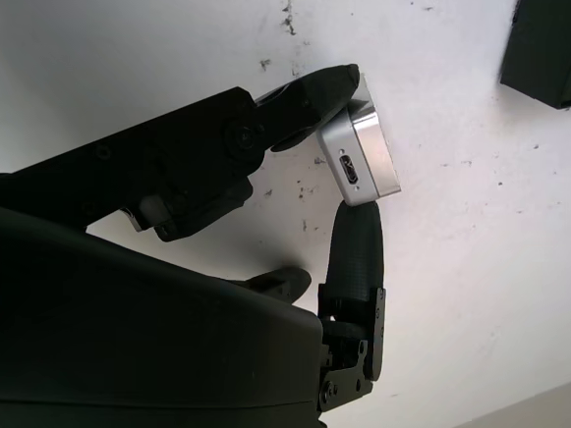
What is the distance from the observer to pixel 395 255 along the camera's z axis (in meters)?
0.212

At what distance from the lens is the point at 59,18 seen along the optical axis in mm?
126

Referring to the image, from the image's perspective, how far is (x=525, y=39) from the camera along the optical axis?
15.5 cm

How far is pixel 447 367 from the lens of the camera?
28.4 centimetres

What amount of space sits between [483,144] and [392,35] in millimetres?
74

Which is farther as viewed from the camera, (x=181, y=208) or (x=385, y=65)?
(x=385, y=65)

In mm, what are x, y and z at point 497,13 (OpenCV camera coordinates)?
(85, -80, 152)

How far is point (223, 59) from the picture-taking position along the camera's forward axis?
0.141m

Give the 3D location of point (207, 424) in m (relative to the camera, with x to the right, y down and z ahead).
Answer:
(-0.014, 0.037, 0.067)

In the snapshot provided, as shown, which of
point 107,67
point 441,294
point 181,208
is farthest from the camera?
point 441,294

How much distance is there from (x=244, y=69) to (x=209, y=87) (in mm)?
15

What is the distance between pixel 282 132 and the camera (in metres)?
0.096

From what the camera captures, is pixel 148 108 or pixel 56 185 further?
pixel 148 108

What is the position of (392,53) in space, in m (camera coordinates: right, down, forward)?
(0.042, -0.064, 0.152)

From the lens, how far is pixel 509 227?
0.719 ft

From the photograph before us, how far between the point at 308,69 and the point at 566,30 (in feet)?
0.315

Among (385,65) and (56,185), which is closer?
(56,185)

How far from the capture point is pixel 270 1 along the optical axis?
13.5 centimetres

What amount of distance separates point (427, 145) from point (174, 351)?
15.3 cm

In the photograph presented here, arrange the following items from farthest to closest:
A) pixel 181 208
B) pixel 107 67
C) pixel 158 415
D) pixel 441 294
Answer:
pixel 441 294 → pixel 107 67 → pixel 181 208 → pixel 158 415

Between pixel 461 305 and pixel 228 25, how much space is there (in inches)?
8.51

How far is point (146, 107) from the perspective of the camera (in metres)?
0.145

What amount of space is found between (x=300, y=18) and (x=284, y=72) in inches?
0.77
